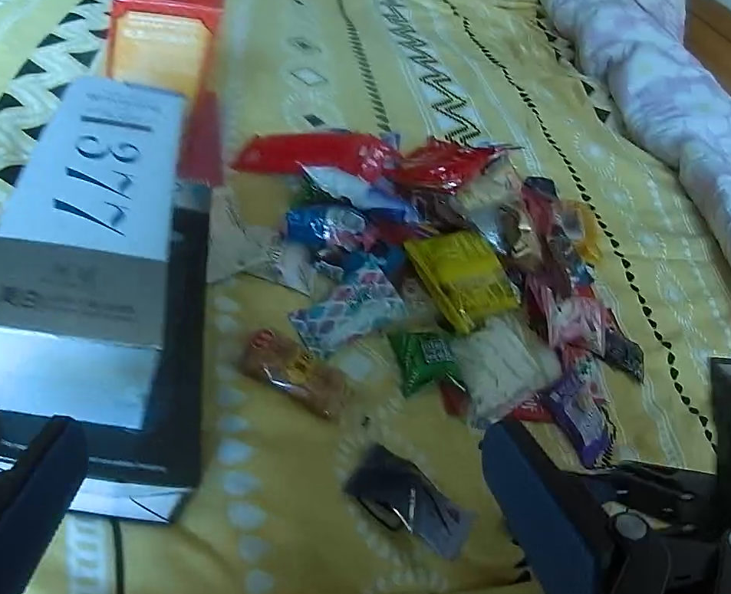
Tell me the distance between the camera and pixel (380, 321). Round it.
=> 33 centimeters.
Point to a dark wrapper.
=> (404, 498)
How much is the distance from pixel (307, 585) to pixel (128, 287)? Round it.
=> 18 centimeters.
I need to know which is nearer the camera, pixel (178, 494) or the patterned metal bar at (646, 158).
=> Not found.
What depth would a depth sensor at the camera report for the boxes at (101, 237)? Round it.
=> 13 centimeters.
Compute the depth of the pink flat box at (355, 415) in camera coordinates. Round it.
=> Pink flat box not found.
